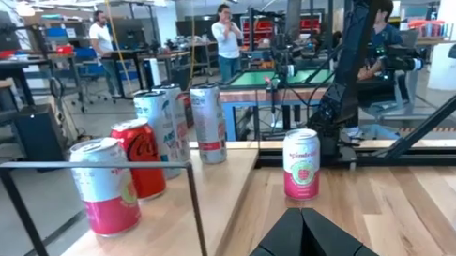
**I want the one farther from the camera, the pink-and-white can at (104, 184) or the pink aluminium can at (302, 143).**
The pink aluminium can

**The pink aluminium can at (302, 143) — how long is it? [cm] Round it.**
13 centimeters

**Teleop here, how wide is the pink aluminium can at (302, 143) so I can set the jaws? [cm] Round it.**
6 centimeters

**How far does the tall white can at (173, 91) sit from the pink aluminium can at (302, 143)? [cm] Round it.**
26 centimeters

